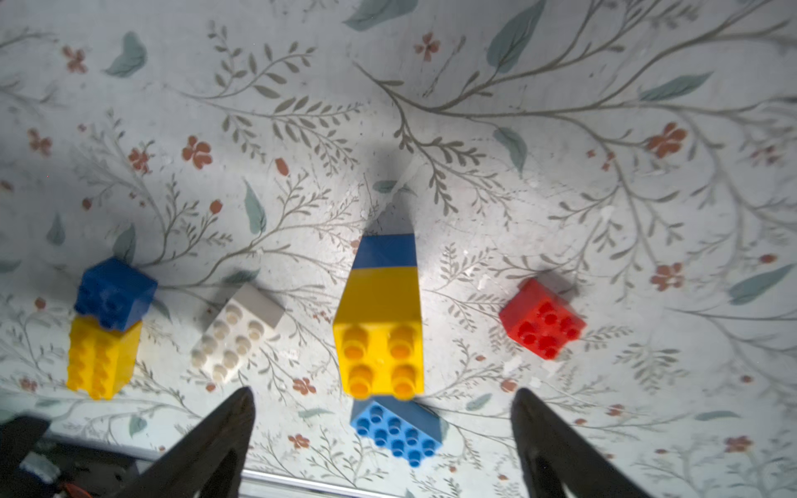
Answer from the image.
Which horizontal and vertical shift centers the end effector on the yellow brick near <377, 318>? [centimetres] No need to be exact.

0 cm to the left, 2 cm up

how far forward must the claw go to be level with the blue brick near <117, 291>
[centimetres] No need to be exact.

roughly 8 cm

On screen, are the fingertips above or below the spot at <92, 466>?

above

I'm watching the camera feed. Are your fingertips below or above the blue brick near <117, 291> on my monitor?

below

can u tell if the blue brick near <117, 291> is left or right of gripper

left

